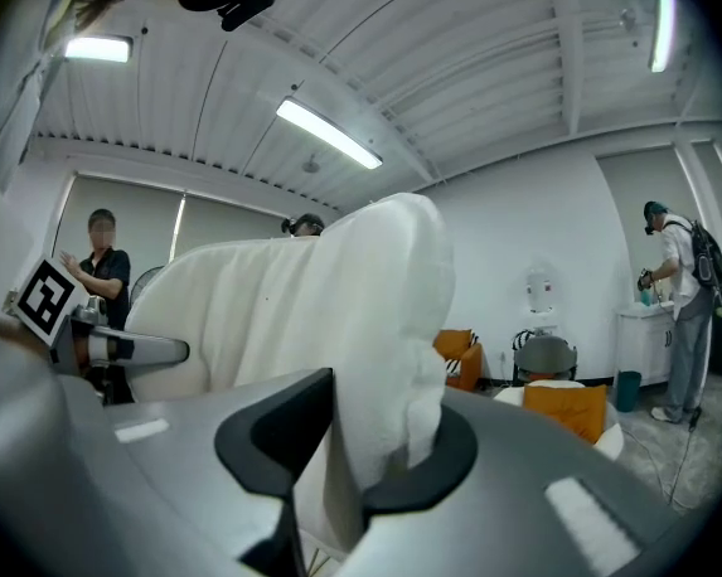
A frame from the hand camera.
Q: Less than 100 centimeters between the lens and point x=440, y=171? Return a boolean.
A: false
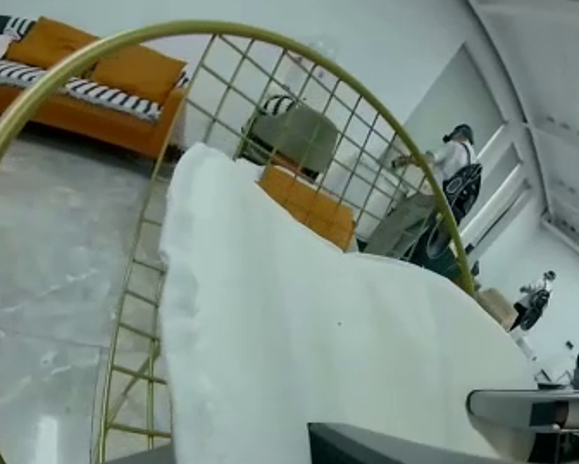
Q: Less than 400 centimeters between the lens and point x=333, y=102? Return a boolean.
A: true
